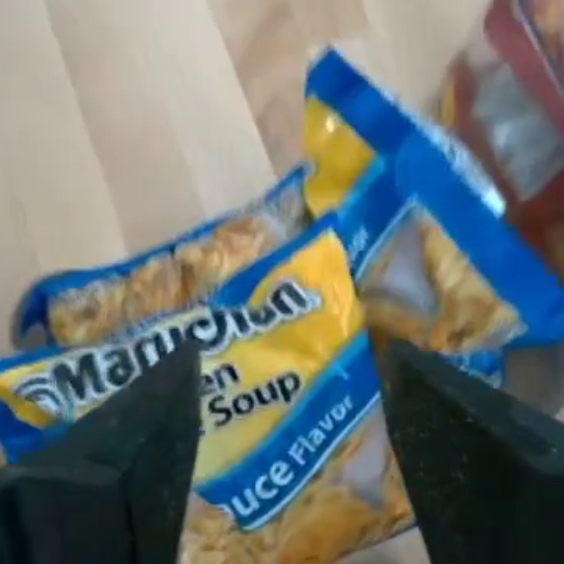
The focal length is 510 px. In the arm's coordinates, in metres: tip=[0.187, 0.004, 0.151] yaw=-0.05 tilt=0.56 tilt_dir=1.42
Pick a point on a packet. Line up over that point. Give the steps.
Packet: at (310, 444)
Spot straight below the gripper: (261, 377)
Error right in the picture ≈ 0.018 m
Error up in the picture ≈ -0.023 m
Picture right, in the arm's axes = (cos(yaw), sin(yaw)) = (cos(-0.05), sin(-0.05)) = (0.999, -0.050)
Picture up, in the arm's axes = (-sin(yaw), cos(yaw)) = (0.050, 0.999)
Move = error right × picture right + error up × picture up = 0.018 × (0.999, -0.050) + (-0.023) × (0.050, 0.999) = (0.017, -0.024) m
Goal = tip + move = (0.187, 0.004) + (0.017, -0.024) = (0.204, -0.020) m
Length of the move = √(0.017² + (-0.024)²) = 0.029 m
Lined up to begin with (within 0.02 m)? 0.029 ≥ 0.02, so no
